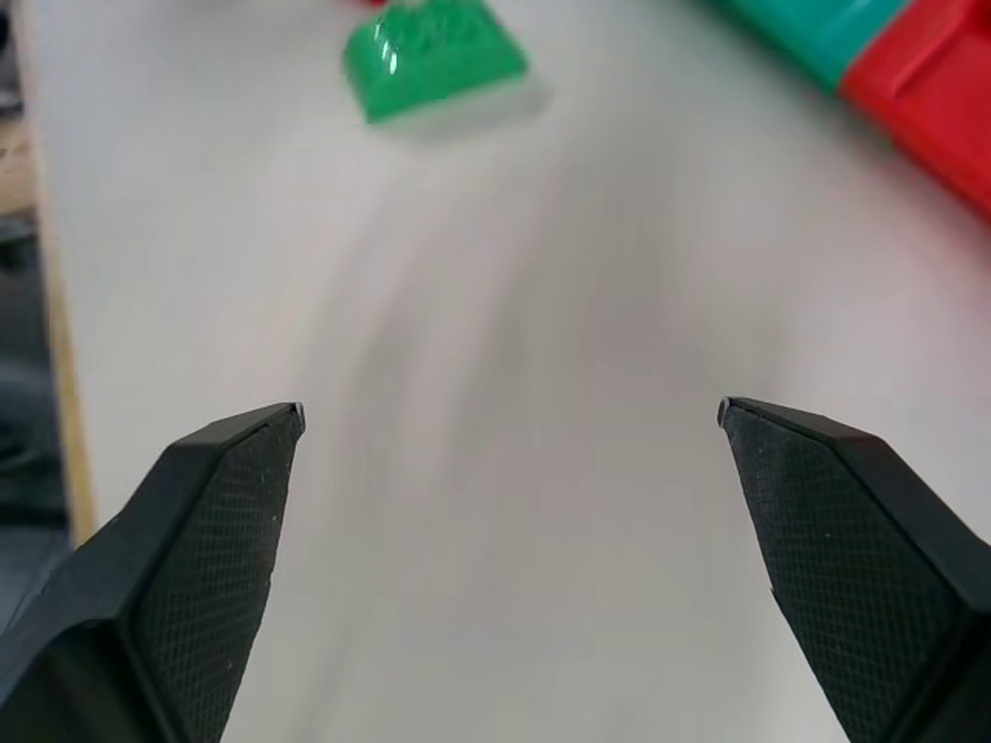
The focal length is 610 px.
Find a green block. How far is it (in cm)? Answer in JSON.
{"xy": [435, 50], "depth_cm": 20.6}
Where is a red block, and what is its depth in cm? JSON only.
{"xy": [920, 78], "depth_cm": 16.8}
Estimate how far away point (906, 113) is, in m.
0.170
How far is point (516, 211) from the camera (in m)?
0.205
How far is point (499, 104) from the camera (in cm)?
23.0
